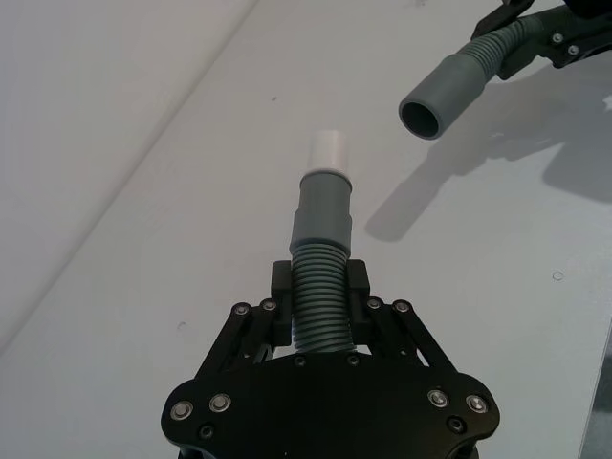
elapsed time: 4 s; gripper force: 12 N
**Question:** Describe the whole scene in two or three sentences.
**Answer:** A black gripper at the bottom of the view holds a ribbed grey hose with a smooth grey end and a white piece at its tip. At the upper right, another black mechanism holds a similar grey hose with an open end. Both are above a plain pale surface, with shadows falling on it.

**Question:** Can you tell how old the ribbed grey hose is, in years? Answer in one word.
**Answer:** Unknown

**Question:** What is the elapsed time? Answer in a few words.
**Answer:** 4 s

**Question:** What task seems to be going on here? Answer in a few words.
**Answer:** Possibly joining two grey hoses

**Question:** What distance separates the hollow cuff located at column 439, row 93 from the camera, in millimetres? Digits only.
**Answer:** 180

